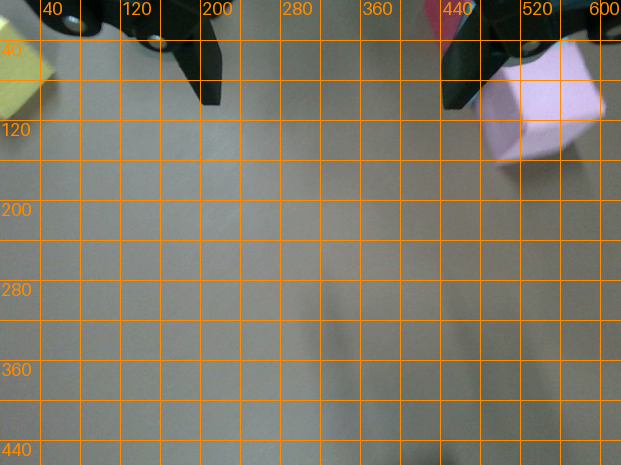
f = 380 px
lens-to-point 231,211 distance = 31.7cm
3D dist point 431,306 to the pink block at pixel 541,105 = 17.5cm
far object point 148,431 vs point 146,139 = point 146,139
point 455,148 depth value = 33.2cm
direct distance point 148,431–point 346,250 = 20.2cm
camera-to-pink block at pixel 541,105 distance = 28.1cm
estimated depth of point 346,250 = 30.8cm
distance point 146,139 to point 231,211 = 10.6cm
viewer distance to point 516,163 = 32.9cm
